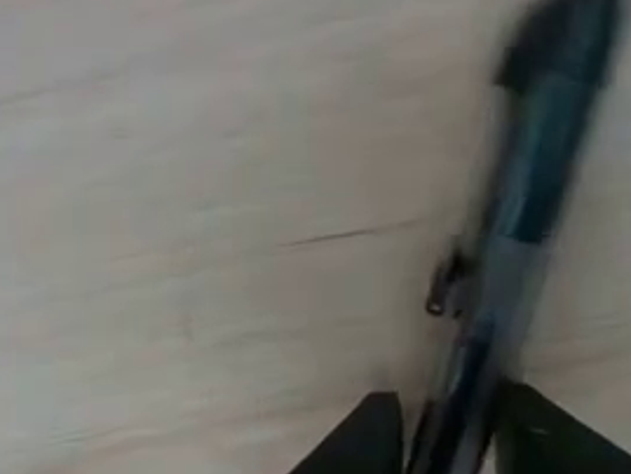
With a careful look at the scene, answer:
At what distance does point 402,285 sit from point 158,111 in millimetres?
36

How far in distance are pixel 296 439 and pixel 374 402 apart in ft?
0.036

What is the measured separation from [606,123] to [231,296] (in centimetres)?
4.8

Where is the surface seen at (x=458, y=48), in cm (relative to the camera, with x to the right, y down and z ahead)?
(1.6, -2.1, 8.4)

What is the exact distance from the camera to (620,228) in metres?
0.085

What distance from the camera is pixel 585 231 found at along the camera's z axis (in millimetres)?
86

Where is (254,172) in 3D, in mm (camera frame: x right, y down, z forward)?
(-7, -7, 90)

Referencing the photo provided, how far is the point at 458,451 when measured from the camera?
0.292ft

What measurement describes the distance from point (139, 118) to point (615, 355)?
6.3 cm

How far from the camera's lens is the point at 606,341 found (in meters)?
0.087

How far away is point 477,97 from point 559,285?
0.024 metres

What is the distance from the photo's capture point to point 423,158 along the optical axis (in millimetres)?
86

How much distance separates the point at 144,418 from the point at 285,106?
1.74 inches

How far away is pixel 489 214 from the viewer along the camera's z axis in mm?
86

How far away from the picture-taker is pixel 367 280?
89 mm

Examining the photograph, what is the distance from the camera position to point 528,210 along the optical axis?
0.278 feet

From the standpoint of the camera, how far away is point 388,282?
0.292ft

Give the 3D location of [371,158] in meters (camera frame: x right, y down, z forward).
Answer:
(0.007, -0.009, 0.087)
